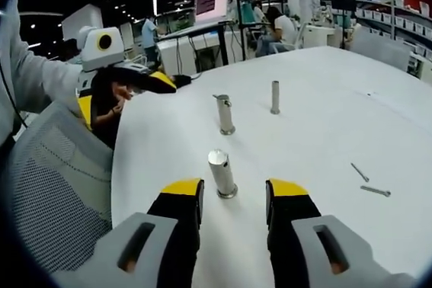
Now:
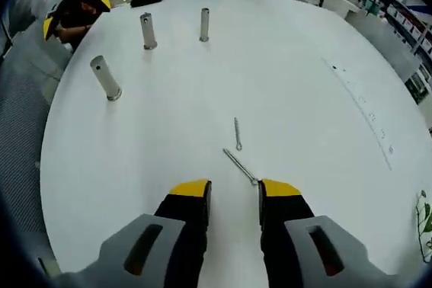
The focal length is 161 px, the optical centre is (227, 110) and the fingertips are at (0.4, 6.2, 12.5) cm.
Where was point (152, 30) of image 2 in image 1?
[229, 114]
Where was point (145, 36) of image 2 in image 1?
[222, 120]
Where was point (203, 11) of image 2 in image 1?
[274, 84]
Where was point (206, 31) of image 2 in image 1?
[277, 103]
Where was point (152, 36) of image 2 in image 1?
[229, 120]
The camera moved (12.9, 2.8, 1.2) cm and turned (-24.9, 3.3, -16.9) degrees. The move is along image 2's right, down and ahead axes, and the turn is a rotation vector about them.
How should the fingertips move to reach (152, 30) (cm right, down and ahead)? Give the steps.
In image 1: (229, 114)
Lens distortion: too large to triangulate
Depth by eye ≈ 22.5 cm
Right of the camera ≈ -12.5 cm
Down from the camera ≈ -13.4 cm
Offset = (right, down, depth) − fingertips = (-12.5, -13.4, 22.5) − (0.4, 6.2, 12.5) = (-12.9, -19.6, 10.0) cm
Would closing now pinch that exact spot? no
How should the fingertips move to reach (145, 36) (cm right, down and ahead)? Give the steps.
In image 1: (222, 120)
Lens distortion: too large to triangulate
Depth by eye ≈ 22.5 cm
Right of the camera ≈ -13.9 cm
Down from the camera ≈ -12.6 cm
Offset = (right, down, depth) − fingertips = (-13.9, -12.6, 22.5) − (0.4, 6.2, 12.5) = (-14.3, -18.8, 10.0) cm
Would closing now pinch that exact spot? no
